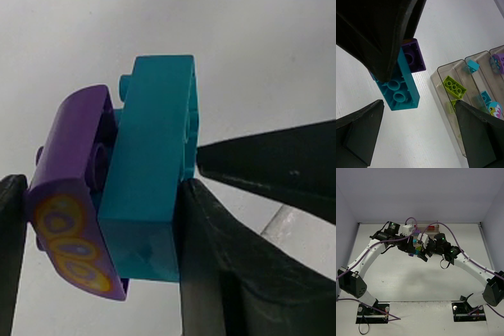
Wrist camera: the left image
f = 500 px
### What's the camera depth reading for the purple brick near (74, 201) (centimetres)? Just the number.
11.9

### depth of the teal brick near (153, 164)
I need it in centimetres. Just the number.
13.2

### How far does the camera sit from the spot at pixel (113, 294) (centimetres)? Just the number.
15.0

